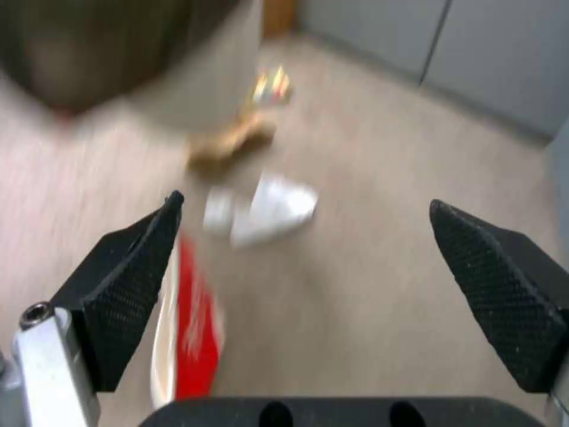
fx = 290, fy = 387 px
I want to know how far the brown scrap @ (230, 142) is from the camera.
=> About 23.3 in
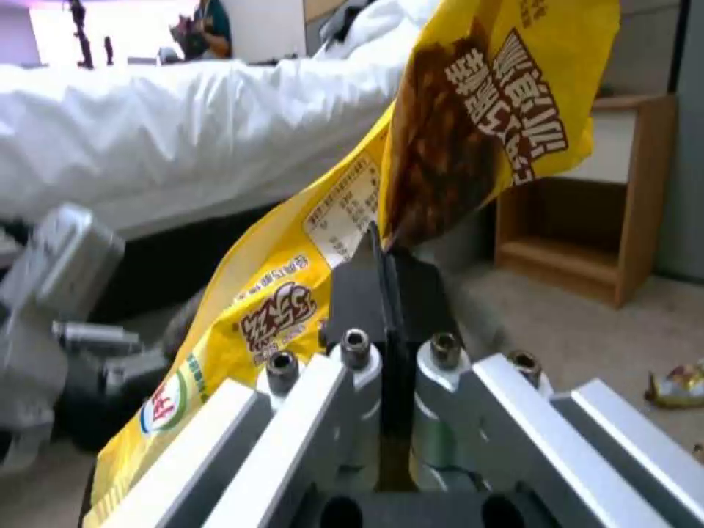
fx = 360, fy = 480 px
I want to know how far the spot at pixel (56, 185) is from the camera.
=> About 25.1 in
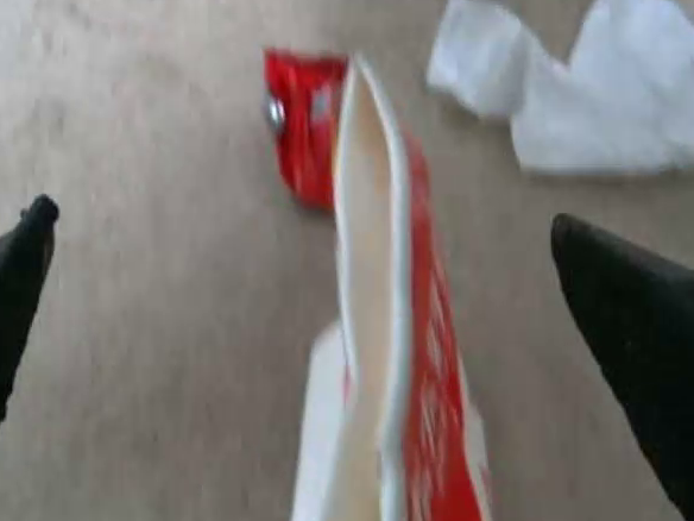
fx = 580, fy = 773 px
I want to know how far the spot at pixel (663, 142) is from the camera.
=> About 10.5 in
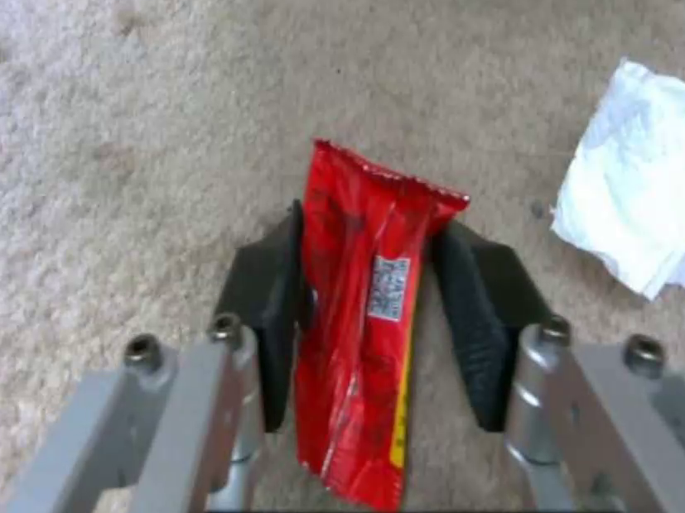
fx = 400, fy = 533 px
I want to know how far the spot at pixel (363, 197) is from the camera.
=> About 4.7 in
